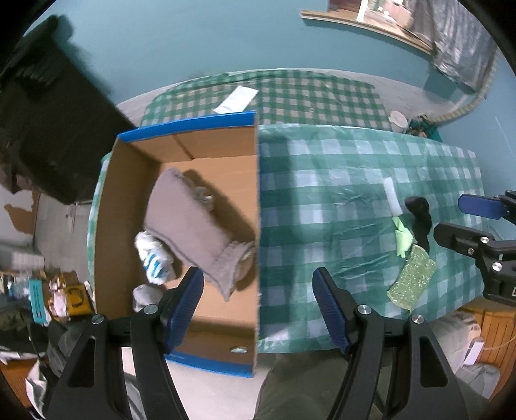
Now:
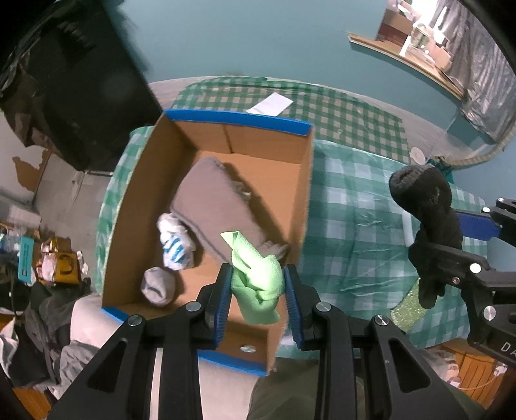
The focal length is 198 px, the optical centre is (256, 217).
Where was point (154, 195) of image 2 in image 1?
[127, 217]
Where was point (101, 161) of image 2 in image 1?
[85, 191]
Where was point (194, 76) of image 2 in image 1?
[159, 87]
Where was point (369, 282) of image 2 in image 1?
[357, 263]
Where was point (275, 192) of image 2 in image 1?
[241, 189]
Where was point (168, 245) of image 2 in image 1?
[146, 262]
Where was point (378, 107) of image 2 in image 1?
[347, 77]
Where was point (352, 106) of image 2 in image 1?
[320, 82]
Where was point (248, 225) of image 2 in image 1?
[209, 230]
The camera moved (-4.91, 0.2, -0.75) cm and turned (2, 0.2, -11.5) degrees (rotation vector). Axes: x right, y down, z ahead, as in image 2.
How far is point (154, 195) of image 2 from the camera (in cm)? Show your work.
Match in image 1: (127, 217)
Lens distortion: too large to triangulate
Depth by eye: about 28.6 cm
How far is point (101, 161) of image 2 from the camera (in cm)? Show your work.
Match in image 1: (85, 191)
Lens distortion: too large to triangulate
Depth by eye: about 81.4 cm
